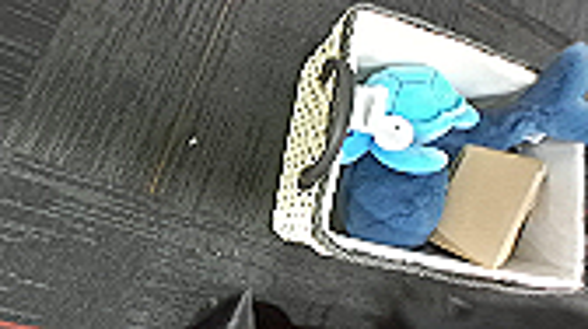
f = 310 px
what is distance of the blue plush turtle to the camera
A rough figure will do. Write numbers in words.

Forty centimetres

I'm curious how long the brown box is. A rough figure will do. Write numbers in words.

Fourteen centimetres

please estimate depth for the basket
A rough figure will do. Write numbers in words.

Forty-three centimetres

